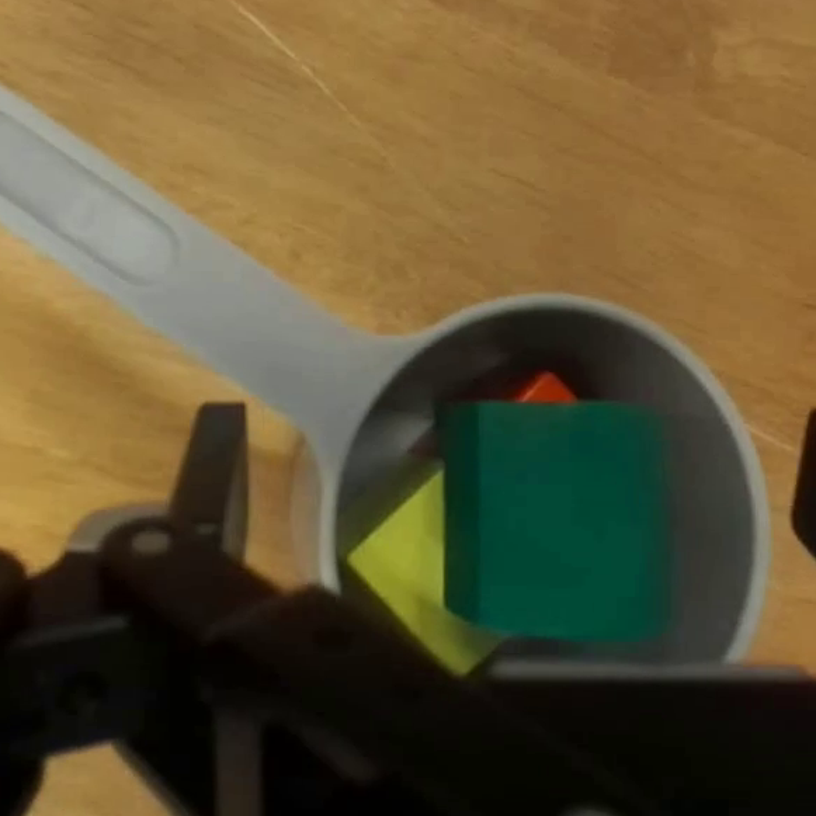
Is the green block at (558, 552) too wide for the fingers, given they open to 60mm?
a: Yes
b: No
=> b
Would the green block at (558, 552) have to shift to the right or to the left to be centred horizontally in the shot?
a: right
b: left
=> b
